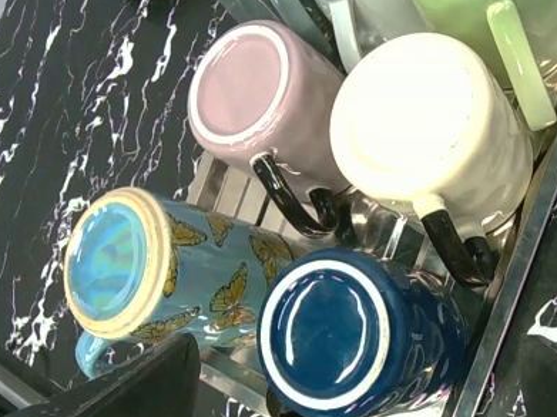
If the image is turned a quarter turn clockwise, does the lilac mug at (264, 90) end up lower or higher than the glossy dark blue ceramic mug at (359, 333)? higher
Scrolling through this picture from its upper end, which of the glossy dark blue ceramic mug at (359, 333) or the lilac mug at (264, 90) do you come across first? the lilac mug
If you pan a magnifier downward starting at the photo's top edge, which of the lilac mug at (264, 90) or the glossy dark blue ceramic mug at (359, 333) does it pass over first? the lilac mug
